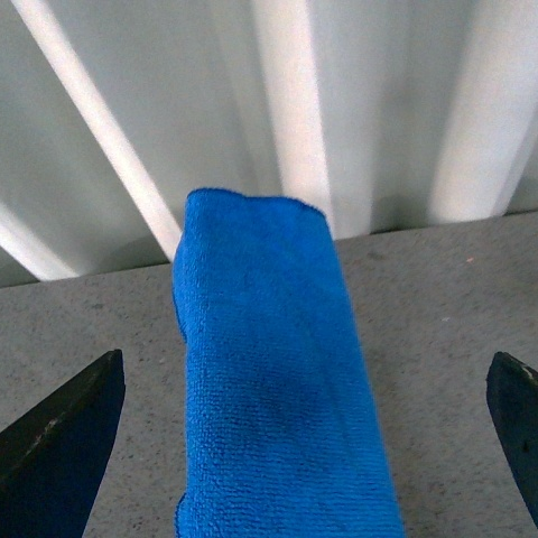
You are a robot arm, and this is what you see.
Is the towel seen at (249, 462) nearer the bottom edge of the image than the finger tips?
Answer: Yes.
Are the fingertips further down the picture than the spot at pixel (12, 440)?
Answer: No.
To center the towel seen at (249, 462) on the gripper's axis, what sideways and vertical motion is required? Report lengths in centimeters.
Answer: 1.3 cm to the left and 10.3 cm down.
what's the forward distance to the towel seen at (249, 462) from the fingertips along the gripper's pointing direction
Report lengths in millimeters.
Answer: 54 mm.
